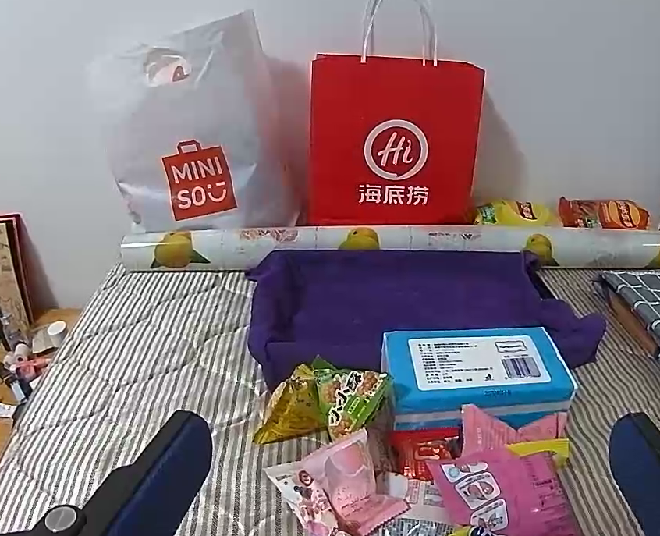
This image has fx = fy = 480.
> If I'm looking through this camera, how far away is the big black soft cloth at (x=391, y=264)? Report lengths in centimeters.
No big black soft cloth in view, so I can't say.
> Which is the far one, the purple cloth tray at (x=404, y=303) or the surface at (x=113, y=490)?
The purple cloth tray at (x=404, y=303).
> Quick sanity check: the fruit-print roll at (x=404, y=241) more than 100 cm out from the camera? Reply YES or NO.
NO.
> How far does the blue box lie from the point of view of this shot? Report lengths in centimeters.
~37.0 cm.
